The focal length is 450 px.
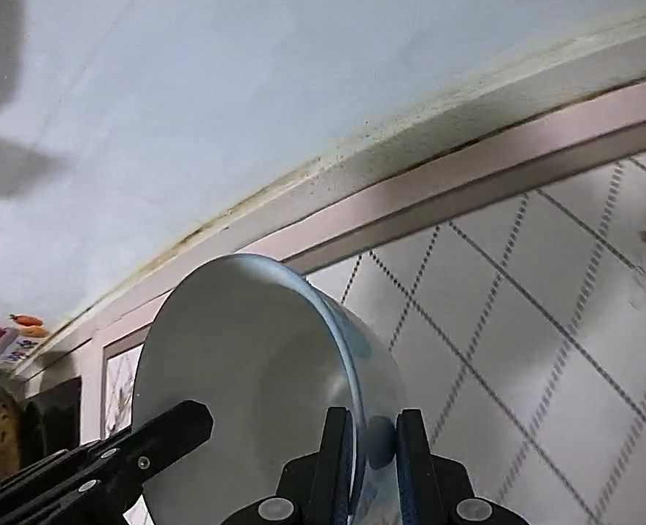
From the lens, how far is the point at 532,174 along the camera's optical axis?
267 millimetres

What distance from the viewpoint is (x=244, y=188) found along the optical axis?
1.220 ft

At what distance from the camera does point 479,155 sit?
0.974 ft

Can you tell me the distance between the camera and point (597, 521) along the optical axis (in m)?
0.175

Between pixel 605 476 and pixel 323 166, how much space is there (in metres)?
0.281

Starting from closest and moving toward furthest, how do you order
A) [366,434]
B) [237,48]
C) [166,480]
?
[366,434] < [166,480] < [237,48]

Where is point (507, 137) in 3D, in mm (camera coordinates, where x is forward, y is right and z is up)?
(286, 125, 89)

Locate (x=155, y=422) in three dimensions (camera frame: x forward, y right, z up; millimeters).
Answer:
(159, -66, -60)

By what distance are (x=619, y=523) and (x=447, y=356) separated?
0.481ft

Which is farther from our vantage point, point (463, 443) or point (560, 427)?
point (463, 443)

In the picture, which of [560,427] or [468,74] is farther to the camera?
[468,74]

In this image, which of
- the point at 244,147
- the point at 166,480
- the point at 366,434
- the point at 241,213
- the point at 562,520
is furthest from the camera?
the point at 241,213

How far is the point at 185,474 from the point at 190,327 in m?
0.059

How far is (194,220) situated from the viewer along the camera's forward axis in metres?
0.408

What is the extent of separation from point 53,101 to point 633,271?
0.374 meters

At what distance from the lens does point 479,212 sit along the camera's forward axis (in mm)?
285

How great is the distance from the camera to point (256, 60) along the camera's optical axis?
9.86 inches

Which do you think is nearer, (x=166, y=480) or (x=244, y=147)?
(x=166, y=480)

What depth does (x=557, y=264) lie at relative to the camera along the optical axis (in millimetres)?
239

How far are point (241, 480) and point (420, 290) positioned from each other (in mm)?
175

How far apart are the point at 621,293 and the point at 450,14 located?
18.4 centimetres

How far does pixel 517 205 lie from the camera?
0.268 meters

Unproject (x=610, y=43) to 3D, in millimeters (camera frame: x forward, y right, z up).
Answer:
(214, 171, 142)
